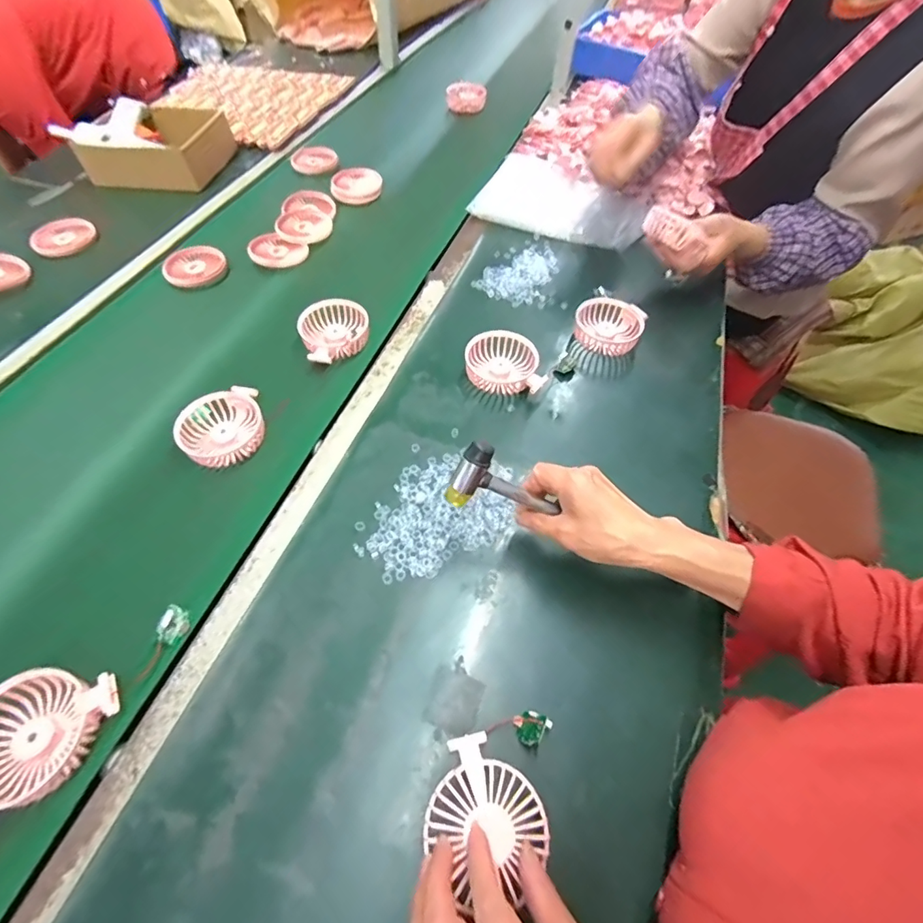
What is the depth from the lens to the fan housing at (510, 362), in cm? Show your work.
Opposite edges: (466, 375), (546, 376)
Actual span parallel to the image plane ≈ 10.1 cm
Span in the image = √((546 − 466)² + (376 − 375)²) = 80 px
Focal length ≈ 480 px
Depth = focal length × actual span ÷ span in the image = 480 × 10.1 ÷ 80 = 60.6 cm
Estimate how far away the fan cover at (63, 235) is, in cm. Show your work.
Opposite edges: (31, 249), (95, 227)
Actual span parallel to the image plane ≈ 10.6 cm
Span in the image = √((95 − 31)² + (249 − 227)²) = 68 px
Depth = focal length × actual span ÷ span in the image = 480 × 10.6 ÷ 68 = 74.8 cm
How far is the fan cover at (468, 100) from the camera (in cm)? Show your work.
Opposite edges: (445, 97), (486, 97)
Actual span parallel to the image plane ≈ 9.4 cm
Span in the image = 486 − 445 = 41 px
Depth = focal length × actual span ÷ span in the image = 480 × 9.4 ÷ 41 = 110.0 cm
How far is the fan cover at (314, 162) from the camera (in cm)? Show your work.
Opposite edges: (289, 162), (339, 159)
Actual span parallel to the image plane ≈ 9.6 cm
Span in the image = √((339 − 289)² + (162 − 159)²) = 50 px
Depth = focal length × actual span ÷ span in the image = 480 × 9.6 ÷ 50 = 92.2 cm
